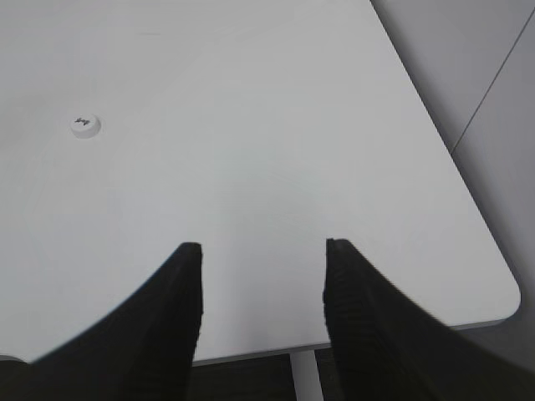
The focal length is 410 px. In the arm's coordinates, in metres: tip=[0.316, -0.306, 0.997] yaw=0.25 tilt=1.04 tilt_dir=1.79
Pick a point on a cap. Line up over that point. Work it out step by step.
Cap: at (86, 126)
Where the gripper would land: (244, 394)
Offset right in the image ≈ -0.173 m
Offset up in the image ≈ 0.261 m
Image right, in the arm's axes = (cos(yaw), sin(yaw)) = (cos(0.25), sin(0.25)) = (0.969, 0.247)
Image up, in the arm's axes = (-sin(yaw), cos(yaw)) = (-0.247, 0.969)
Move = offset right × image right + offset up × image up = -0.173 × (0.969, 0.247) + 0.261 × (-0.247, 0.969) = (-0.232, 0.210) m
Goal = tip + move = (0.316, -0.306) + (-0.232, 0.210) = (0.084, -0.096) m
Distance to move = √((-0.232)² + 0.210²) = 0.313 m
Lined up before the move (within 0.02 m)? 0.313 ≥ 0.02, so no
